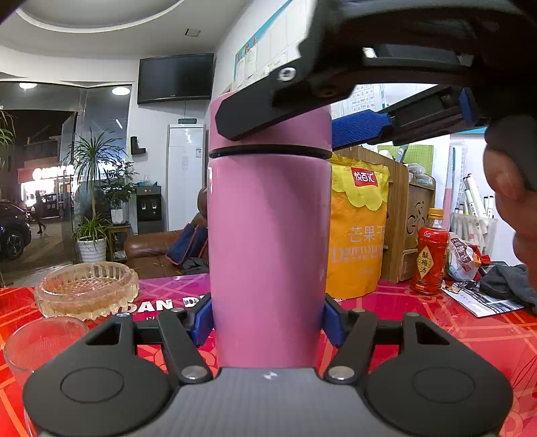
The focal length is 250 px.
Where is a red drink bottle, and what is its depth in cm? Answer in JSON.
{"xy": [431, 255], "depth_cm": 41.1}
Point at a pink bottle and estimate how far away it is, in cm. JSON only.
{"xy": [269, 242], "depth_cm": 9.9}
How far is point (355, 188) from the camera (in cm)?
40.5
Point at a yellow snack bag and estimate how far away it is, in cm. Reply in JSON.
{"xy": [356, 232], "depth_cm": 41.6}
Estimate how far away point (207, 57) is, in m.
3.089
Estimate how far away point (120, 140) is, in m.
3.065
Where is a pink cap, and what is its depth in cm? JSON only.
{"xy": [269, 134], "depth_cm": 9.1}
